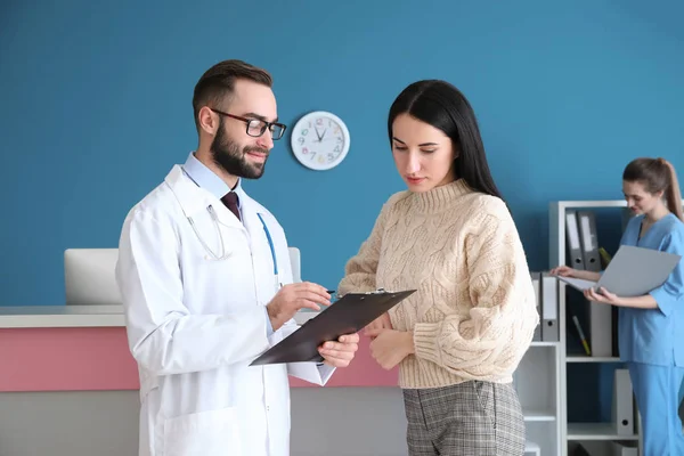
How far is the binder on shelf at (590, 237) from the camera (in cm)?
421.1
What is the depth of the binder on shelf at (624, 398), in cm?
414.5
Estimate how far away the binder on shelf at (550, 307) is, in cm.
403.1
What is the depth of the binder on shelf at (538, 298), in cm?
403.1
